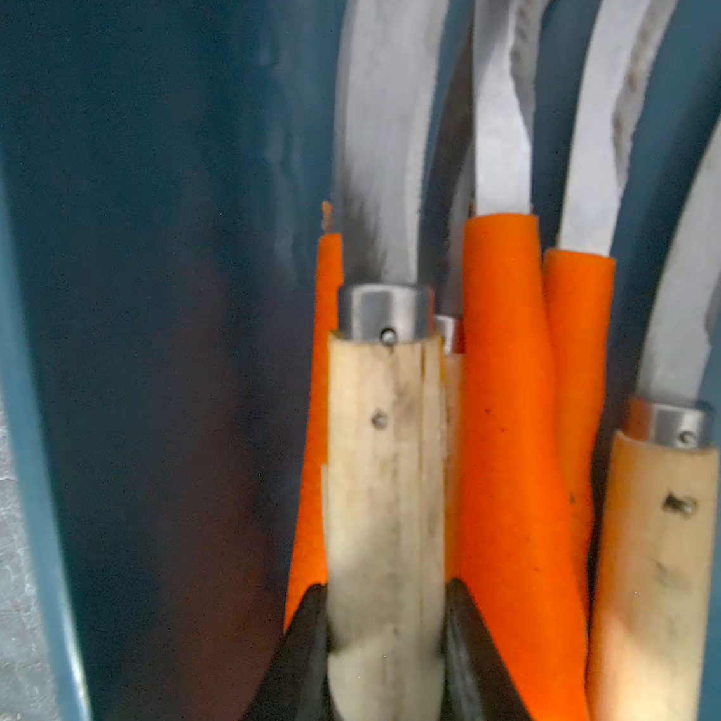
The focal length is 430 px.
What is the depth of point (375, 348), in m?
0.07
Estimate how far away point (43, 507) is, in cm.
6.6
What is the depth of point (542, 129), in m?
0.10
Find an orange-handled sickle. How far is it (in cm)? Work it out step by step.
Position in the image: (512, 536)
Endpoints: (460, 489), (561, 477)
Span in pixels = √((561 − 460)² + (489 − 477)²) = 102 px
Physical span ≈ 2.1 cm
Distance = focal length × physical span / span in pixels = 430 × 2.1 / 102 = 8.9 cm
